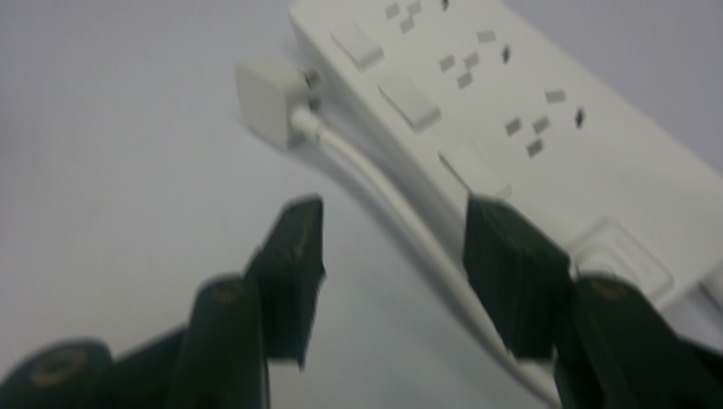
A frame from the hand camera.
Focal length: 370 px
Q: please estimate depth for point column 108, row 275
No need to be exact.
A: Roughly 19 centimetres.
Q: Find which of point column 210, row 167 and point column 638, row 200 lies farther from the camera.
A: Point column 210, row 167.
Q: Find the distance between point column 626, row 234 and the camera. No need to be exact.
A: Roughly 13 centimetres.
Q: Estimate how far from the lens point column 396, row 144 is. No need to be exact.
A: Roughly 16 centimetres.
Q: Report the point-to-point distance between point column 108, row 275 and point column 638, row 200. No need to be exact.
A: Roughly 24 centimetres.
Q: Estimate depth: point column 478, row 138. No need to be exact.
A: Roughly 15 centimetres.
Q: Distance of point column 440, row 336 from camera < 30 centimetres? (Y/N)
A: Y.
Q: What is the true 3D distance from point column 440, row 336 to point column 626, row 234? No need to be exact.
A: Roughly 8 centimetres.
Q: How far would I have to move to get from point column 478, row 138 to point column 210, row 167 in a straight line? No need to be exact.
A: Roughly 14 centimetres.
